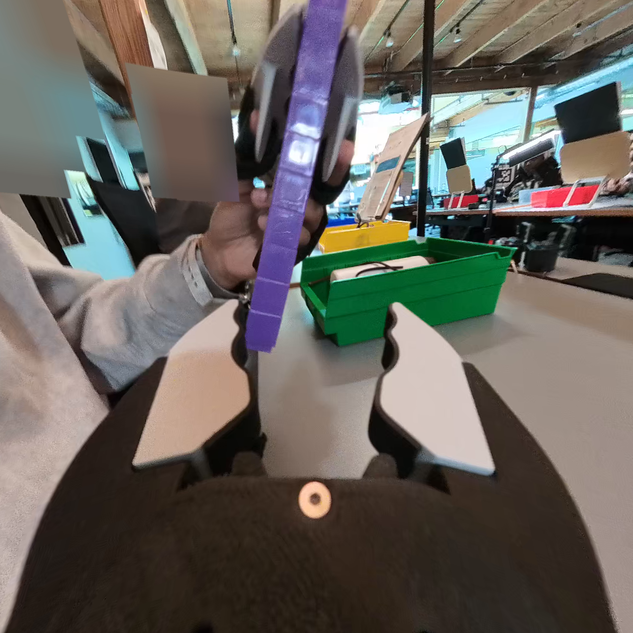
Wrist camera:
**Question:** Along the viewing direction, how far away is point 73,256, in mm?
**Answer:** 3294 mm

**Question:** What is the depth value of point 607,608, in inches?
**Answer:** 1.7 in

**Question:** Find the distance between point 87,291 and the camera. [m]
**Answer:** 0.307 m

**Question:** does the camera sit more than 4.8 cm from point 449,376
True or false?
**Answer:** true

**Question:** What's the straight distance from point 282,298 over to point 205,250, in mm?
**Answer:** 151 mm

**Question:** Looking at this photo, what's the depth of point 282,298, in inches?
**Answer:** 6.1 in

